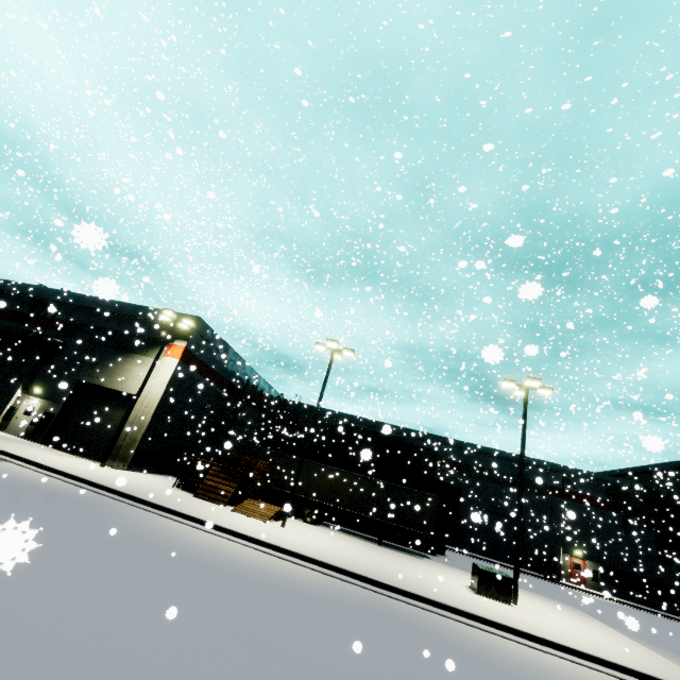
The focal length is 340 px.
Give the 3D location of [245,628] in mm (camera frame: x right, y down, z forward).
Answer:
(-1725, 5293, 6238)

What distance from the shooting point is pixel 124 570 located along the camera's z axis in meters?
7.26

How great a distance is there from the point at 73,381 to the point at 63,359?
7.77ft

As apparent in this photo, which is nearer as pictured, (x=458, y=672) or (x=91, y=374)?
(x=458, y=672)

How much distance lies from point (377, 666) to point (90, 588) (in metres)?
5.37

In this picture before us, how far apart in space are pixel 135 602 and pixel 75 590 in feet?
3.28

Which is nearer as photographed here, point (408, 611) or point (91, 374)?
point (408, 611)

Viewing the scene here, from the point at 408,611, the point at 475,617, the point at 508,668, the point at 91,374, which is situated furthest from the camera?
the point at 91,374

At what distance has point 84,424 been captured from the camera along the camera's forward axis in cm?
2300

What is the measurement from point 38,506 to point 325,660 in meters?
9.40

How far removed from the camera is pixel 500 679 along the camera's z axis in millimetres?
7258

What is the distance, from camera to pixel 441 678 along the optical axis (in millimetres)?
6516

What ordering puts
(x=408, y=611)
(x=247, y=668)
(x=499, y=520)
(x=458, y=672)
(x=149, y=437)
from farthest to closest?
1. (x=499, y=520)
2. (x=149, y=437)
3. (x=408, y=611)
4. (x=458, y=672)
5. (x=247, y=668)

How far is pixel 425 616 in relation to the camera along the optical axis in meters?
10.1

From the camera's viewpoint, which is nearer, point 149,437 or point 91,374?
point 149,437

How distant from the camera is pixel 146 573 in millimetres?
7391

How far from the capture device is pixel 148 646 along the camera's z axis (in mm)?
4871

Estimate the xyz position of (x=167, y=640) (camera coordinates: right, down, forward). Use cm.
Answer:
(-262, 455, 516)

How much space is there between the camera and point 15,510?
8.93 m

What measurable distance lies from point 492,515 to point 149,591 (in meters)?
38.5

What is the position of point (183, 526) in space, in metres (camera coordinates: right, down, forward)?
(-5.73, 6.81, 12.42)

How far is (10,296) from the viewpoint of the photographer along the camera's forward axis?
28656mm

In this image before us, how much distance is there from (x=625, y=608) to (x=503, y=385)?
2611cm
